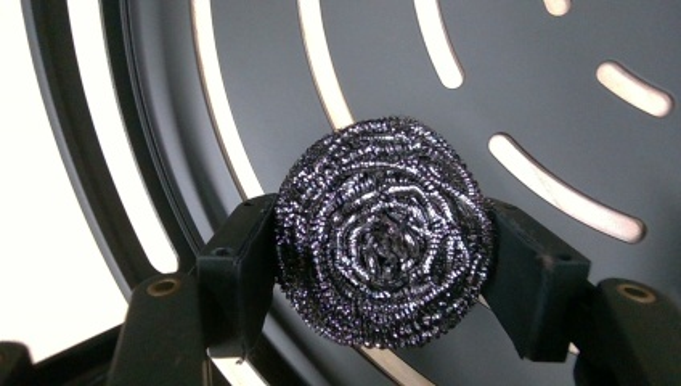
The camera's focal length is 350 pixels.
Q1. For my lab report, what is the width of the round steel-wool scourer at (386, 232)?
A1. roughly 47 mm

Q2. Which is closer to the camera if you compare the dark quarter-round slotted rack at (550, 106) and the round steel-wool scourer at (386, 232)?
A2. the round steel-wool scourer

